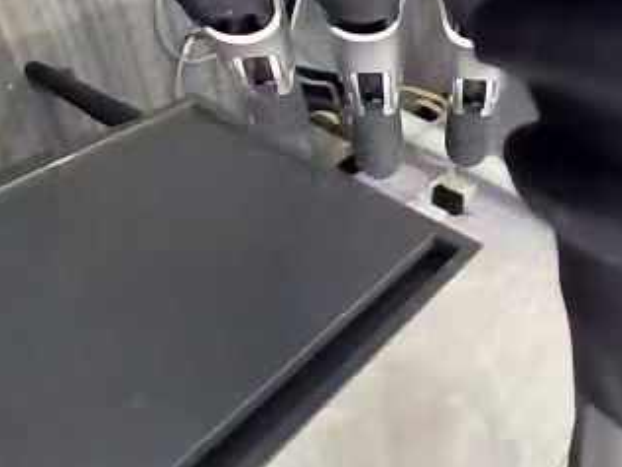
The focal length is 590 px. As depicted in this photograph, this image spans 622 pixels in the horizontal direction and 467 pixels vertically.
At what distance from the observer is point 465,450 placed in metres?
0.36

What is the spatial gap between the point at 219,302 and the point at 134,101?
56.3 centimetres

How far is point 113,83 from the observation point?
91.2cm

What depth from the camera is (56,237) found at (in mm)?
542

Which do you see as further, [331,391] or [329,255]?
[329,255]

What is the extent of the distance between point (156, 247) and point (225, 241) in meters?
0.05

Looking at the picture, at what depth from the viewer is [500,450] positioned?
1.180ft

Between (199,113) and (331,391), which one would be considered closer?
(331,391)

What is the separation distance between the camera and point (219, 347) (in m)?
0.44

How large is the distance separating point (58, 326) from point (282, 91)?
0.36 m

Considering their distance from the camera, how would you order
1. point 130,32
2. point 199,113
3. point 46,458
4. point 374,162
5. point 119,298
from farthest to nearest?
point 130,32 → point 199,113 → point 119,298 → point 46,458 → point 374,162

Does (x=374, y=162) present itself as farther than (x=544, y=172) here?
Yes

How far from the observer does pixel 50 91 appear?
811 millimetres

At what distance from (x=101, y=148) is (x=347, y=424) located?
0.39 m

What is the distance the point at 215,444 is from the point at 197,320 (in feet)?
0.33

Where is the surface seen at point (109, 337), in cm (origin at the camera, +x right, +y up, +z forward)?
(-13.4, -7.3, 45.8)

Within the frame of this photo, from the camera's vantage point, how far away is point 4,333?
47.1 centimetres

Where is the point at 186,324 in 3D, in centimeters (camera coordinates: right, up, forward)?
(-8.5, -6.5, 45.7)

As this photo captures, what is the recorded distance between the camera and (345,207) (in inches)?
21.05

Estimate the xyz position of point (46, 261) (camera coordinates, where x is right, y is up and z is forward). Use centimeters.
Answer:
(-19.7, -2.2, 52.3)

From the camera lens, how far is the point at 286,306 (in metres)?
0.46

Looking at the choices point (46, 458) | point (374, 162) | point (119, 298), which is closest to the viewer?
point (374, 162)

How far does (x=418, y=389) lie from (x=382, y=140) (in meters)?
0.28
